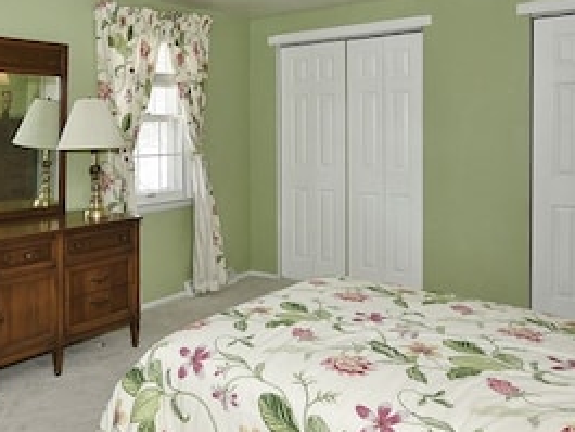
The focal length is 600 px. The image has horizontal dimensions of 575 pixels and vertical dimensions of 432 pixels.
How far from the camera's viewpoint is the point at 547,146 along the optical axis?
4348 millimetres

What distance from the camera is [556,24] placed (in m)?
4.21

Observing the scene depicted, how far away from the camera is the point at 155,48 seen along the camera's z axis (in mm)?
4200

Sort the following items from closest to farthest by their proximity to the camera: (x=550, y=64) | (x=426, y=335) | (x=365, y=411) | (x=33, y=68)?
(x=365, y=411) < (x=426, y=335) < (x=33, y=68) < (x=550, y=64)

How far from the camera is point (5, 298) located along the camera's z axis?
2.98 m

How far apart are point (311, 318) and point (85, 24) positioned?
101 inches

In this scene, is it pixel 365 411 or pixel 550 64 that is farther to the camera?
pixel 550 64

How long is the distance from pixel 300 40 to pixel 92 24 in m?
1.85

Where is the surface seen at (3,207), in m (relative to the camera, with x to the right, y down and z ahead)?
(-1.72, -0.04, 3.42)

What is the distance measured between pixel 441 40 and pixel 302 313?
278cm

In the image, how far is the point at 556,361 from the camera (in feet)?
7.26

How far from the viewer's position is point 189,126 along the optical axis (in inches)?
183

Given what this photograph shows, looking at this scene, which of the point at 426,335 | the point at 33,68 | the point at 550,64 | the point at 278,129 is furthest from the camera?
the point at 278,129

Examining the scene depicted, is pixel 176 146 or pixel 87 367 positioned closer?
pixel 87 367

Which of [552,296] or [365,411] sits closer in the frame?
[365,411]

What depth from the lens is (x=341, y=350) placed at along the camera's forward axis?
7.03ft

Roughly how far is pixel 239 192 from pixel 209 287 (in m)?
0.94

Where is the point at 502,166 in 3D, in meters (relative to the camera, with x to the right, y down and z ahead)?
(1.39, -0.37, 4.49)

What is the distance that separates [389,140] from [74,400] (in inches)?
117

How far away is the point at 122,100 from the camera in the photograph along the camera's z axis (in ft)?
13.3

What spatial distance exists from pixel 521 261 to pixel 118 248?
270 centimetres

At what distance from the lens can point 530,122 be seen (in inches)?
172

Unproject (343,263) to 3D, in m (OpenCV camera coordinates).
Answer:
(0.40, 0.36, 5.20)
